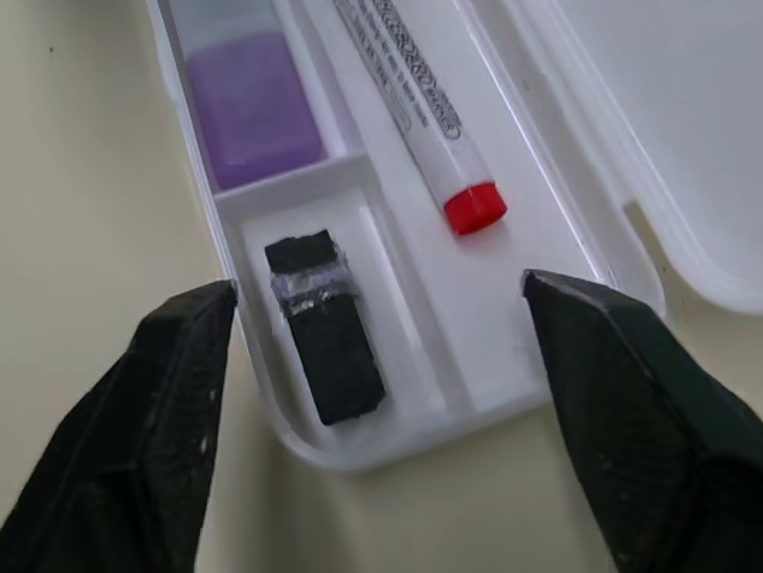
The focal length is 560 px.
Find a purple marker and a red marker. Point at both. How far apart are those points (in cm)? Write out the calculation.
Purple marker: pixel (255, 104), depth ≈ 14.0 cm
Red marker: pixel (389, 48), depth ≈ 13.7 cm
Gap in the image plane ≈ 3.6 cm
Depth gap = 14.0 - 13.7 = 0.3 cm
Straight-line distance = sqrt(gap in the image plane^2 + depth gap^2) = sqrt(3.6^2 + 0.3^2) = 3.6 cm
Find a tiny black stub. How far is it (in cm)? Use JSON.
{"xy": [325, 324], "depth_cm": 11.3}
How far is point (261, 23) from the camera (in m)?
0.151
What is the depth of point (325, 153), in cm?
13.6
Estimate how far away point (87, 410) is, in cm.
6.5
